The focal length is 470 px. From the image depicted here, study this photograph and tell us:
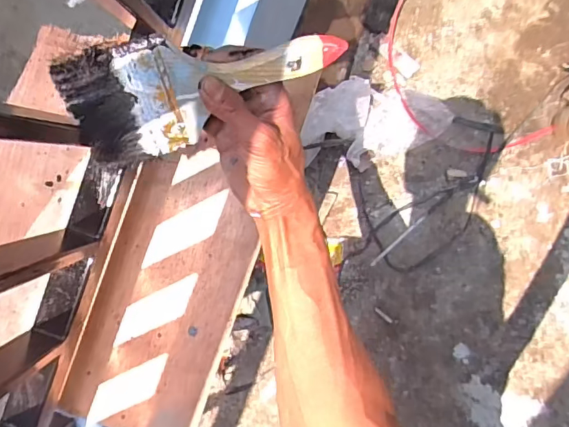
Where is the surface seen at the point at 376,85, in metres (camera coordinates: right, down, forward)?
(0.186, -0.257, 0.948)

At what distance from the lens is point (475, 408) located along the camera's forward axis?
0.992 meters

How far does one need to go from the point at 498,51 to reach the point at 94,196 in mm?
836

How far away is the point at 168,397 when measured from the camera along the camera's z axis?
0.524 meters

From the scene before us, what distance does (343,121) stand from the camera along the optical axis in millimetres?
837

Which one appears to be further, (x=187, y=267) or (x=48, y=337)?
(x=187, y=267)

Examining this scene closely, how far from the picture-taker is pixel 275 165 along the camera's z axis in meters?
0.360

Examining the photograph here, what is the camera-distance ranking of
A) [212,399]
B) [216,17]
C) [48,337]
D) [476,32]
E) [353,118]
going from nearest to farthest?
1. [48,337]
2. [216,17]
3. [353,118]
4. [476,32]
5. [212,399]

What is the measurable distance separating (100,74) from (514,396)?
1016 mm

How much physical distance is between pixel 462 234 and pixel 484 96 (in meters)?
0.277

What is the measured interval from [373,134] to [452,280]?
1.141ft

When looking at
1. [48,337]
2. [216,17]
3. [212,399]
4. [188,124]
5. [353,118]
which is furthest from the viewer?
[212,399]

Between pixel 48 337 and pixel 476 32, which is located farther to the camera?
pixel 476 32

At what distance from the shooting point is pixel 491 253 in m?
0.958

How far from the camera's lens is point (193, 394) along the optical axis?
0.520 metres

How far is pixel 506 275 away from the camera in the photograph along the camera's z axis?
3.169ft

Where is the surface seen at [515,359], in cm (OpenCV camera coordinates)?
(48.2, 30.3, 98.2)

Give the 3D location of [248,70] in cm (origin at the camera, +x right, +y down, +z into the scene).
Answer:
(-2.7, -10.5, 34.6)

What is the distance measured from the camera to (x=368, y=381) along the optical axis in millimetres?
353

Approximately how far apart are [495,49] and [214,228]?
28.56 inches

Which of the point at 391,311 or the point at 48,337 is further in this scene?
the point at 391,311

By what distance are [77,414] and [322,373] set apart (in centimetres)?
33.7

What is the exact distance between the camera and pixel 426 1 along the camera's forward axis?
3.033 feet
